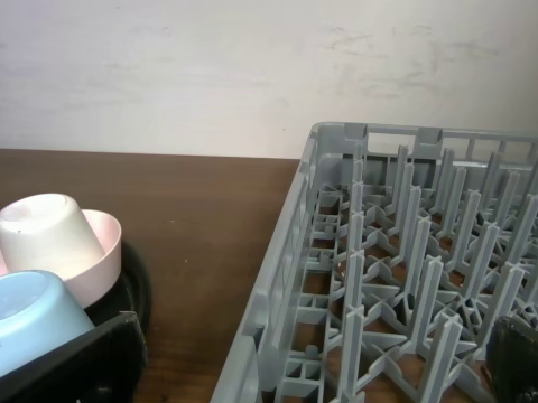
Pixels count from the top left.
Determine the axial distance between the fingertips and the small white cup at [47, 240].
about 17.6 cm
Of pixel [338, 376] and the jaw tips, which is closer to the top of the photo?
the jaw tips
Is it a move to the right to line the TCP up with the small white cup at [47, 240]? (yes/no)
no
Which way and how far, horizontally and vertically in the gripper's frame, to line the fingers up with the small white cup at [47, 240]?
left by 21.5 cm and down by 7.8 cm
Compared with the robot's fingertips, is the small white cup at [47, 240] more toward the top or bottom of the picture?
top
